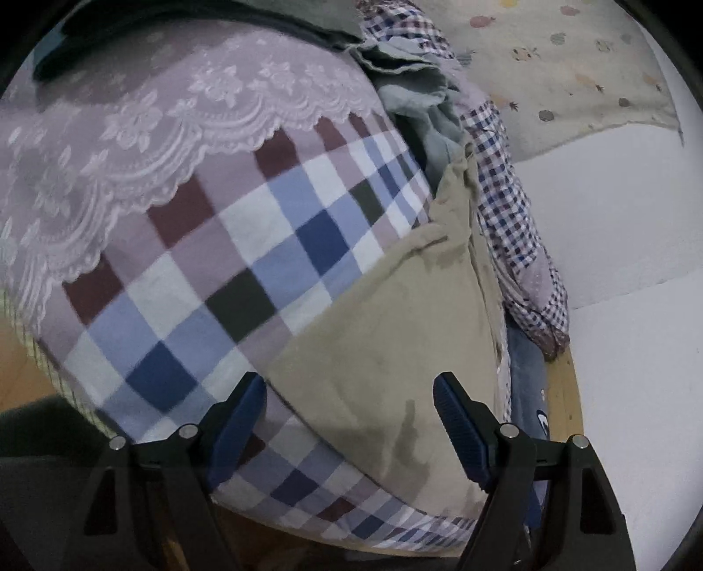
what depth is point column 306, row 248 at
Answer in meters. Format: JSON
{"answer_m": 0.124}
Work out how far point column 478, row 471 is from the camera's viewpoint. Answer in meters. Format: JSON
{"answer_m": 0.064}
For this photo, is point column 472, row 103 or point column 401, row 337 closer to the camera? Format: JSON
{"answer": "point column 401, row 337"}
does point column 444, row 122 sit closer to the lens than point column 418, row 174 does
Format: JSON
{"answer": false}
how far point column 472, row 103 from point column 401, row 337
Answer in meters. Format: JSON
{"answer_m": 0.861}
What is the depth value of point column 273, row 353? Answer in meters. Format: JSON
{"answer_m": 0.119}
